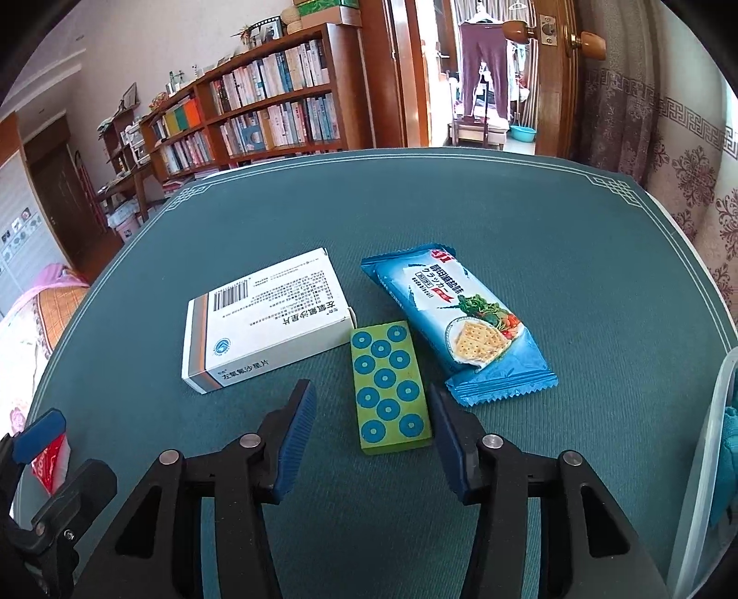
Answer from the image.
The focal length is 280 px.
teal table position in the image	554,258
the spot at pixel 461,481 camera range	2.6 inches
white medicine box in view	yep
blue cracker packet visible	yep
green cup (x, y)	no green cup visible
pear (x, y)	no pear in this image
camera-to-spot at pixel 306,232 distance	9.1 inches
